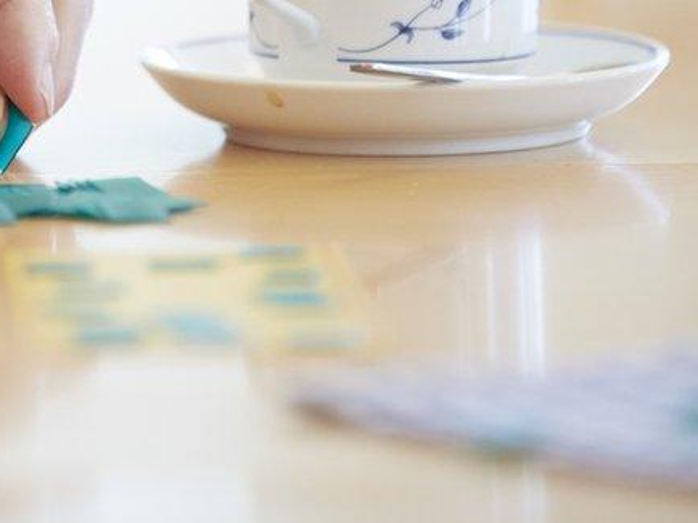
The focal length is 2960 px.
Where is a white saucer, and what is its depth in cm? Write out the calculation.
Position in the image: (412, 107)
Edge pixels: (180, 102), (668, 63)
Apparent size = √((668 - 180)² + (102 - 63)²) = 490 px
True size ≈ 14.0 cm
Distance from the camera = focal length · true size / apparent size = 2960 · 14.0 / 490 = 84.6 cm
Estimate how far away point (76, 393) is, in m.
0.622
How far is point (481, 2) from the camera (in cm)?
86.6
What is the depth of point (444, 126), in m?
0.840
